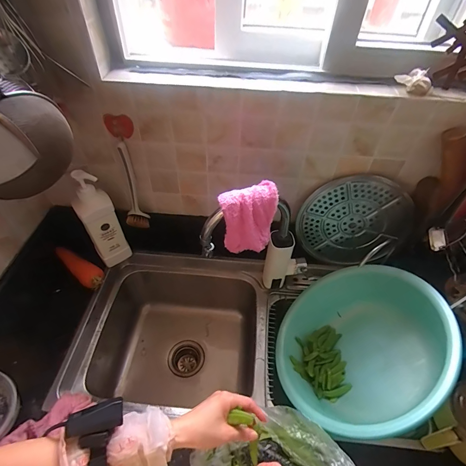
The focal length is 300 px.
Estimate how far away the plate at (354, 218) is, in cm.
78.1
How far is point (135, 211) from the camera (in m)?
0.71
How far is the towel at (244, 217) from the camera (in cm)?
57.7
